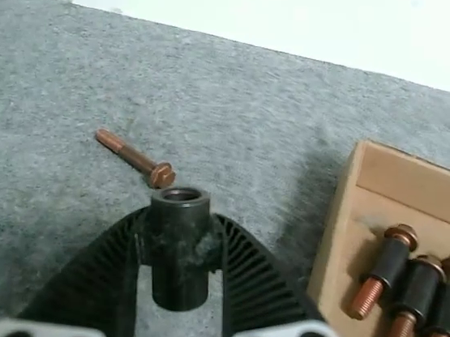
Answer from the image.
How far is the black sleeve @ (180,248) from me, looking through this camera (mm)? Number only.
107
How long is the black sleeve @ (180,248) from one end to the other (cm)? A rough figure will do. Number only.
4
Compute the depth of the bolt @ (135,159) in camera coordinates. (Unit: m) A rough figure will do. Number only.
0.26
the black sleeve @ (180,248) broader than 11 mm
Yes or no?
yes
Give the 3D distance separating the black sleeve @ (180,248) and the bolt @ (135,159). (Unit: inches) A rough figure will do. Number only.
6
